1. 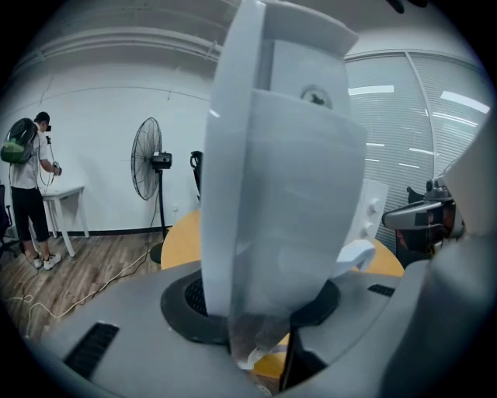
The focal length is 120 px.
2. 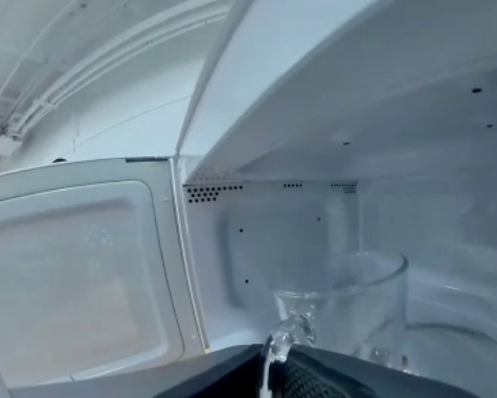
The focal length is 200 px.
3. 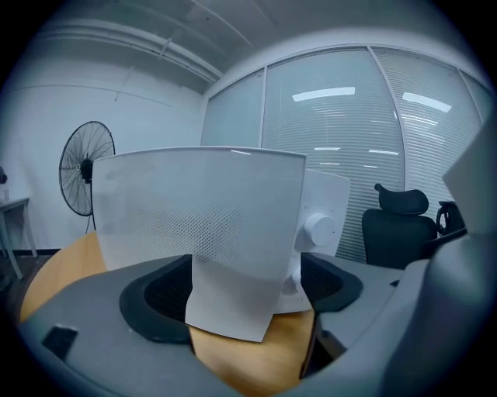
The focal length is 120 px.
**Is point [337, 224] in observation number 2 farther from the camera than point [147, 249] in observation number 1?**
no

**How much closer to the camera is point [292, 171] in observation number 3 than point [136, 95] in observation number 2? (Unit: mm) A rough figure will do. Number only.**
2155

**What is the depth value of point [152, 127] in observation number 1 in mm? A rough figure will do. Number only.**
807

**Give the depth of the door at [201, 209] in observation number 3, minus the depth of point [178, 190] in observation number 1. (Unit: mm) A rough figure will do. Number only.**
-1475

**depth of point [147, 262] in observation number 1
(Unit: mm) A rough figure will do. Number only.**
960

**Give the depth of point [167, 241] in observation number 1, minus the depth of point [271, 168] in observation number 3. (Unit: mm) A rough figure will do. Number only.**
217

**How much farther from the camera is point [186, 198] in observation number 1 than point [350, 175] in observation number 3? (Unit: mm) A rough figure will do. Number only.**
1052

